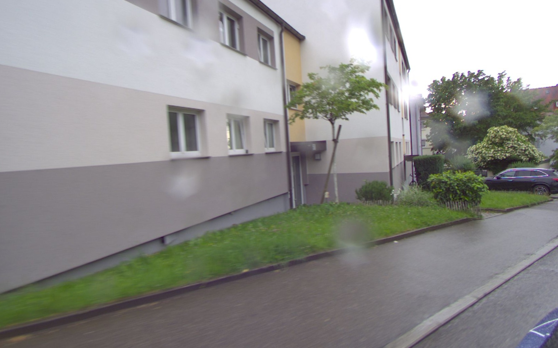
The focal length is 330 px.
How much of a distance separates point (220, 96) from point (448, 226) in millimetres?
6424

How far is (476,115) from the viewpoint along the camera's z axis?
38.4 metres

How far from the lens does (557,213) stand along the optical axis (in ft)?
36.3

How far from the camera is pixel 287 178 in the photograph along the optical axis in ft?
39.2

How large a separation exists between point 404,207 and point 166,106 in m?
6.47

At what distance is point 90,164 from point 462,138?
42266 millimetres

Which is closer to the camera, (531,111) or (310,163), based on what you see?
(310,163)

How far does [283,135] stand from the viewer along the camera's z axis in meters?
11.8

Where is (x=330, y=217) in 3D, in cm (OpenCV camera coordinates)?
(114, 92, 744)

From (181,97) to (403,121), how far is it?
18.3 metres

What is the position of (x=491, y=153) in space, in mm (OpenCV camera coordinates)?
(17624, -1699, 28063)

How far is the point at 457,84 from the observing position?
40.6m

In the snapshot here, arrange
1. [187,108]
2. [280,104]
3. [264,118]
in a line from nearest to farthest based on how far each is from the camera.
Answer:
1. [187,108]
2. [264,118]
3. [280,104]

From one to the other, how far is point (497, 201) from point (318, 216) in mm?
8156

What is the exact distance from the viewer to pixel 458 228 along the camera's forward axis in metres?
8.19

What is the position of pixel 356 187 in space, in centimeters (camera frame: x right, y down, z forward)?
(309, 52, 1337)

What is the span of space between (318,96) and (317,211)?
10.3 feet

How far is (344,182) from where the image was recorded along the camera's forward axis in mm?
13548

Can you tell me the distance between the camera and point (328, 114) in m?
9.64

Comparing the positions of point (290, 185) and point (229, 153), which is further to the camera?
point (290, 185)

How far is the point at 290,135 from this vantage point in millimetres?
12366

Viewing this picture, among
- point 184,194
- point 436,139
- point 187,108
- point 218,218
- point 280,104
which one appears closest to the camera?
point 184,194

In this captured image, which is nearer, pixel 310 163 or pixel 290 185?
pixel 290 185
